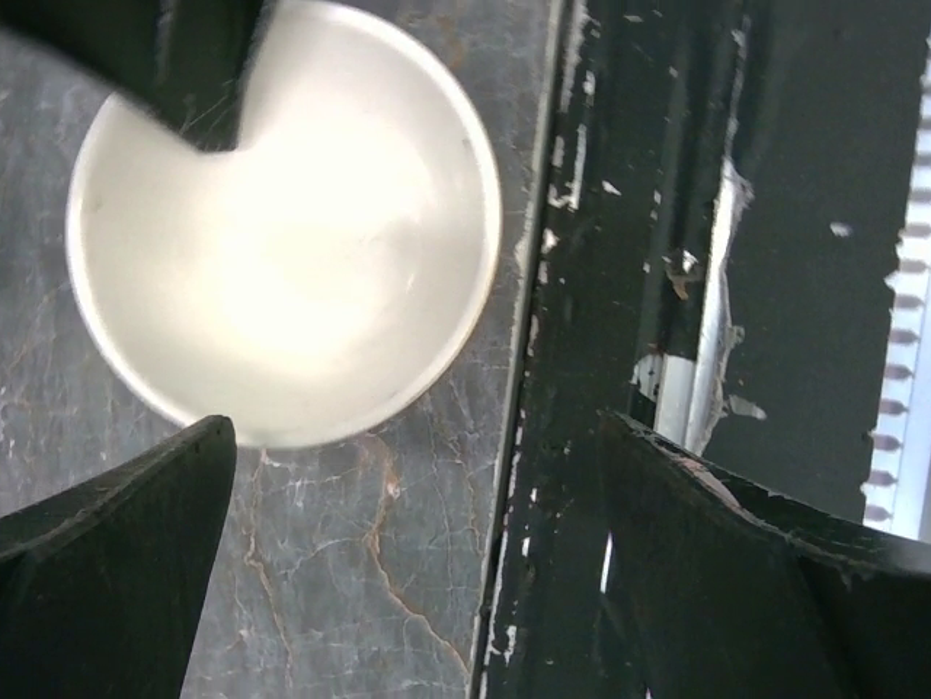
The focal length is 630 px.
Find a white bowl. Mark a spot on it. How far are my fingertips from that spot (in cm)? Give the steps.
Where the fingertips would meet: pixel (413, 430), depth ~ 14.9 cm
White bowl: pixel (285, 261), depth ~ 20.8 cm
Forward = object depth - fingertip depth = 20.8 - 14.9 = 5.9 cm
Right of the fingertips ~ -4.3 cm
Down from the fingertips ~ -4.8 cm
Distance = sqrt(forward**2 + right**2 + down**2) = sqrt(5.9**2 + (-4.3)**2 + (-4.8)**2) = 8.7 cm
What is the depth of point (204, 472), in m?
0.126
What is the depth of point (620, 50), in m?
0.228
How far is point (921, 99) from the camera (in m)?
0.190
